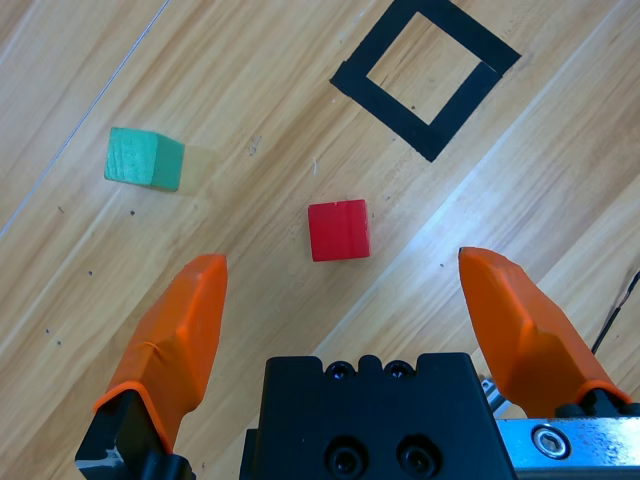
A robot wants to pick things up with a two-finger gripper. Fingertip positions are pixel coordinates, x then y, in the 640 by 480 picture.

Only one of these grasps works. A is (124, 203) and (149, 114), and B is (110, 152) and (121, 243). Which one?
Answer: A

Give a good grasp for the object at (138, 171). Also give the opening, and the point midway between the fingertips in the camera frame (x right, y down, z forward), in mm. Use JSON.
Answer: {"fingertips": [[142, 116], [167, 210]], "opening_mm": 81, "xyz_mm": [-135, -66, 322]}

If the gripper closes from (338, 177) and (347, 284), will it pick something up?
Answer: Yes

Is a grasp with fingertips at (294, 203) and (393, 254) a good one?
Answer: Yes

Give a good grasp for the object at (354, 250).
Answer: [[302, 232], [384, 228]]

